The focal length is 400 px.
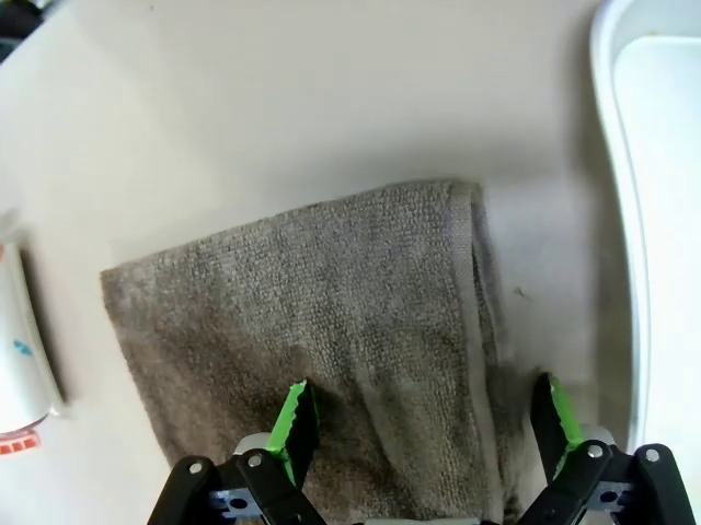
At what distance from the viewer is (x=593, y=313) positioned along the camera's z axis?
126 millimetres

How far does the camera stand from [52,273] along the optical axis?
0.18 meters

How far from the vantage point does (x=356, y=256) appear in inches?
5.05

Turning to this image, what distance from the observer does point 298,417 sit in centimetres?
11.7

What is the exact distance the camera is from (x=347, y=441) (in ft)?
0.47

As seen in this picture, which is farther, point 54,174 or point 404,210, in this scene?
point 54,174

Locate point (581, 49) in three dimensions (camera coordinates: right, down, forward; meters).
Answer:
(0.087, -0.083, 0.112)

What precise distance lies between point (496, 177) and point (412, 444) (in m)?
0.10

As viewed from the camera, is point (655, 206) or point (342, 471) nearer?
point (655, 206)

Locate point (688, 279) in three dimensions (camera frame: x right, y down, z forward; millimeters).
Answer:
(133, 2, 114)

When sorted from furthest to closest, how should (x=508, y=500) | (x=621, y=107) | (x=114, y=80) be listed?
1. (x=114, y=80)
2. (x=508, y=500)
3. (x=621, y=107)

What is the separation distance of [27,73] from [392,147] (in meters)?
0.24

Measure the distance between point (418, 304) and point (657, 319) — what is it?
0.10 m

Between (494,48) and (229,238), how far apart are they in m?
0.12

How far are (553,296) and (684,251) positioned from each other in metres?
0.06

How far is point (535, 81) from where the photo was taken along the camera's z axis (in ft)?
0.39

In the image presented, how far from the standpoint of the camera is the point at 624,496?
0.234ft

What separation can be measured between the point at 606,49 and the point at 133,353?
0.21 metres

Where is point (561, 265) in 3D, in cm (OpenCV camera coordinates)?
(7.6, -0.3, 12.7)

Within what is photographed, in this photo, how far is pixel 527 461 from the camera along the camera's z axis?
13.9cm

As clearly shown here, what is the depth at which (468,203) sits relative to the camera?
115 millimetres

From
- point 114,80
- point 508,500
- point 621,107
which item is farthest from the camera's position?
point 114,80

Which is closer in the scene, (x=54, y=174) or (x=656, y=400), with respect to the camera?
(x=656, y=400)
